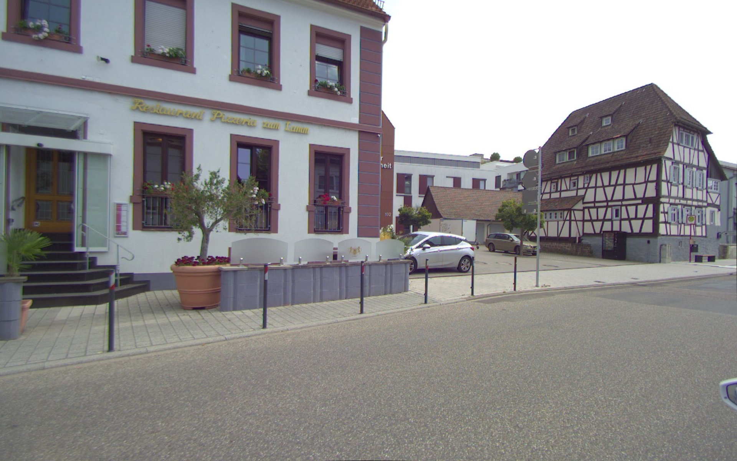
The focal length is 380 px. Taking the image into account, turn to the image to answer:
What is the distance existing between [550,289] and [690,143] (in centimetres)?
2506

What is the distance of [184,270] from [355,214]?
18.0 feet

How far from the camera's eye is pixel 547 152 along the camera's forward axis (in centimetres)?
3434

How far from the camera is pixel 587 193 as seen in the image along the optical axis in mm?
28900

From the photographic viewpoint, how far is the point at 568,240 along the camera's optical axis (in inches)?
1156

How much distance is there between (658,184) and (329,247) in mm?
24080

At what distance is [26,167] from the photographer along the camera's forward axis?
8.77m

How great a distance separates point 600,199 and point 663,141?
5177 millimetres

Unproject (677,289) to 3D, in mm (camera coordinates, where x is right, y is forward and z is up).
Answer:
(9243, 11409, -1614)

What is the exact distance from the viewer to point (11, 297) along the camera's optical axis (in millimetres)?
5186

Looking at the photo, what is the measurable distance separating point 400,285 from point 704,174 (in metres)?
30.7

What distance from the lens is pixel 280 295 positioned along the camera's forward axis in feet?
26.0

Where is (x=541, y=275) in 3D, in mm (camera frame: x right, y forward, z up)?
(6285, 13920, -1478)

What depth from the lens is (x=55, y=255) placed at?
8096 millimetres

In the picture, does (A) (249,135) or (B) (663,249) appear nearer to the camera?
(A) (249,135)

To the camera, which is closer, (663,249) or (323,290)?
(323,290)

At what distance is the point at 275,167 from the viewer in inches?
411

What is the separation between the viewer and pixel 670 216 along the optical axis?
25.6 metres

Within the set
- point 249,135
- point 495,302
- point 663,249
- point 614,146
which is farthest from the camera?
point 614,146

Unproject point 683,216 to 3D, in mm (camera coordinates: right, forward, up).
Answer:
(21122, 25529, 1087)

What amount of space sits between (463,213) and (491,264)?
24.5m

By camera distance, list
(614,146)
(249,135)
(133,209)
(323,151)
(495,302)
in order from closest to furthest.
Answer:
(495,302) < (133,209) < (249,135) < (323,151) < (614,146)

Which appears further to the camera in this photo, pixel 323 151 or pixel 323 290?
pixel 323 151
